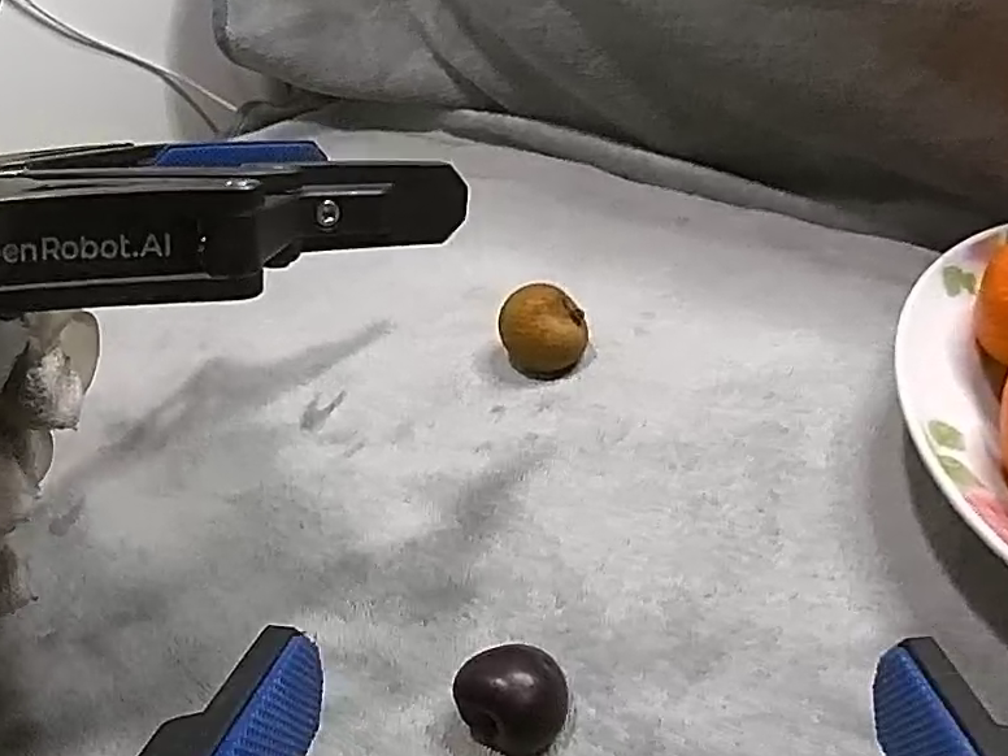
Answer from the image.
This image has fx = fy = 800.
Looking at the dark cherry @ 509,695, would the brown fruit @ 538,320 have to come closer to the camera or go farther from it to end up there?
[a] farther
[b] closer
Answer: [b] closer
Up or down: where is the brown fruit @ 538,320 in the image relative to the dark cherry?
[a] up
[b] down
Answer: [a] up
Is the dark cherry small enough across to fit between gripper fingers set to 0.4 inches?
[a] No
[b] Yes
Answer: [a] No
Is the brown fruit @ 538,320 thinner than 2 inches across?
[a] No
[b] Yes
Answer: [b] Yes
